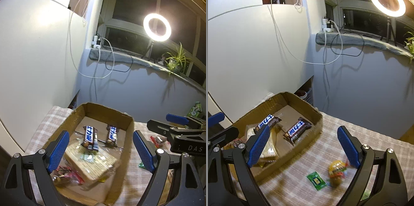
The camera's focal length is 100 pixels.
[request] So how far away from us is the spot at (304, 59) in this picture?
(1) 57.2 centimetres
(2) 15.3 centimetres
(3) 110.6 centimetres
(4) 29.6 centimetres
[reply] (1) 57.2 centimetres
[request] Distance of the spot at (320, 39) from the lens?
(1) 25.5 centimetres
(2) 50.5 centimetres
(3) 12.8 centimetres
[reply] (2) 50.5 centimetres
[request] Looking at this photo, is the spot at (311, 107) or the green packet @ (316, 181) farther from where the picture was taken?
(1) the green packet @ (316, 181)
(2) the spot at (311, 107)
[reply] (2) the spot at (311, 107)
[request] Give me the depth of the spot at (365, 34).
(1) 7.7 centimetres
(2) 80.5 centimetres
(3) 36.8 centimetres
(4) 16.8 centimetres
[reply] (2) 80.5 centimetres
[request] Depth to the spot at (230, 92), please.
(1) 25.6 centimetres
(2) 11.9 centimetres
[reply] (1) 25.6 centimetres
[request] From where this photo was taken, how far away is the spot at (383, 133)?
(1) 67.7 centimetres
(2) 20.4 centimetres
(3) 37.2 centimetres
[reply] (1) 67.7 centimetres
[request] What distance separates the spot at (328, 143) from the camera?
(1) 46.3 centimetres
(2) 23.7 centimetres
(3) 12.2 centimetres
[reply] (2) 23.7 centimetres
